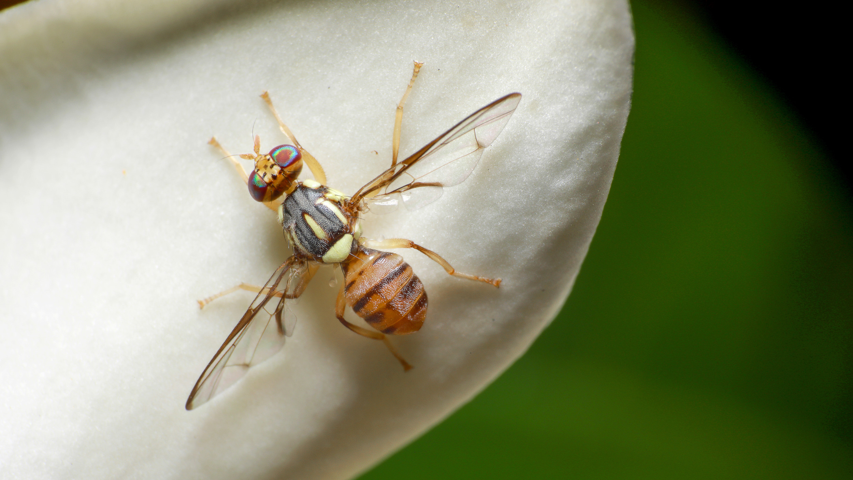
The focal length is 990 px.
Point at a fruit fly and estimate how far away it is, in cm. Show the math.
Pixel: (345, 242)
Opposite edges: (186, 406), (519, 93)
Size in the image = √((519 - 186)² + (406 - 93)²) = 457 px
Real size ≈ 1.5 cm
Distance = focal length × real size / size in the image = 990 × 1.5 / 457 = 3.2 cm
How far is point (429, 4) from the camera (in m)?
0.03
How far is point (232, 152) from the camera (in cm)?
3.3
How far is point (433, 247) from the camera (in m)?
0.03
